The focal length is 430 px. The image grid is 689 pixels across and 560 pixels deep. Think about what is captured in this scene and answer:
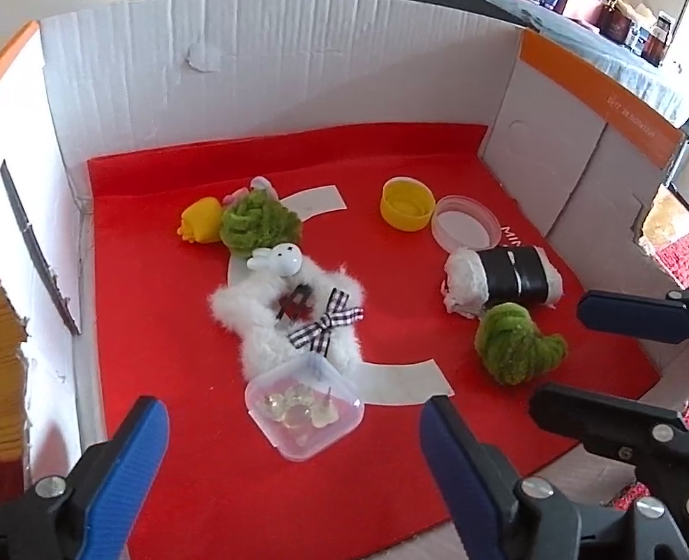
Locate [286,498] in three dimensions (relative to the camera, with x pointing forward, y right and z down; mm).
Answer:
(129, -18, 73)

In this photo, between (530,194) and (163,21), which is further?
(530,194)

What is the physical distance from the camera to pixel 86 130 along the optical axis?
172 millimetres

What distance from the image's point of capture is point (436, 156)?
281mm

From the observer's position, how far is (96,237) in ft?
0.615

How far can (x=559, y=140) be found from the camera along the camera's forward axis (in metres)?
0.230

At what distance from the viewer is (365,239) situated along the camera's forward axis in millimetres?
223

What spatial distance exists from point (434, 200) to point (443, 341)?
0.086 m

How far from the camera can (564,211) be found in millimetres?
241

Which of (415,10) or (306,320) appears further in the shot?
(415,10)

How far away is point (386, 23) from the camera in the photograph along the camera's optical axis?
20.3 centimetres

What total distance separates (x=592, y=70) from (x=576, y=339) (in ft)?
0.484

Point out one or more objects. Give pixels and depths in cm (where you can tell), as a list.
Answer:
- white fluffy toy [292,308]: 17.0 cm
- yellow toy [199,220]: 18.8 cm
- black-and-white roll [500,277]: 19.3 cm
- green ball [519,341]: 16.6 cm
- yellow cap [406,203]: 23.7 cm
- round clear lid [465,223]

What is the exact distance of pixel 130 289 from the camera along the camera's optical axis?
17.3 centimetres

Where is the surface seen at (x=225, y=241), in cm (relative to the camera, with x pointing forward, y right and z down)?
(18.3, -5.2, -1.7)

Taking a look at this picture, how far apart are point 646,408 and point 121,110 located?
0.244 metres

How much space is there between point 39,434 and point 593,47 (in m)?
1.109

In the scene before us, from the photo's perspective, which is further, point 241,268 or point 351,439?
point 241,268
